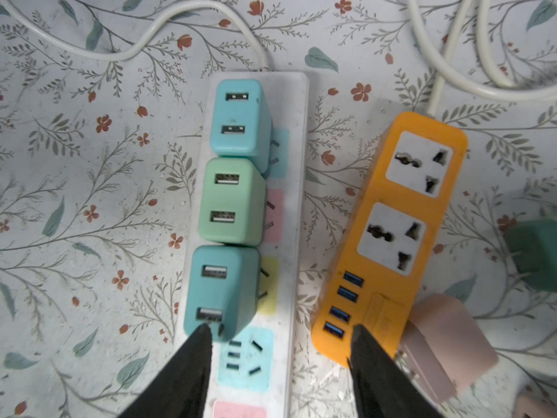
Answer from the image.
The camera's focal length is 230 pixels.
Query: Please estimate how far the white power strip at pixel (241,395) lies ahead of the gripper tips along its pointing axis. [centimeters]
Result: 1.7 cm
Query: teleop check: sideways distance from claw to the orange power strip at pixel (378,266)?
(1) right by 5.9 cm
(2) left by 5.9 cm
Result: (1)
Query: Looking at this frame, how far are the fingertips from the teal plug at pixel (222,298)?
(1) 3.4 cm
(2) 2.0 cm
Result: (1)
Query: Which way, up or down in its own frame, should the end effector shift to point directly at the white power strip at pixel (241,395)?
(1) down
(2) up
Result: (1)
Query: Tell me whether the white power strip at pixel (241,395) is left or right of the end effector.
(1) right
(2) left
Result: (2)
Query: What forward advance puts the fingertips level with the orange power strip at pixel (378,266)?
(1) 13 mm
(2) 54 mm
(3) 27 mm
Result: (2)
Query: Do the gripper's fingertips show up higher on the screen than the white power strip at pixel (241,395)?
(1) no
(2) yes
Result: (2)
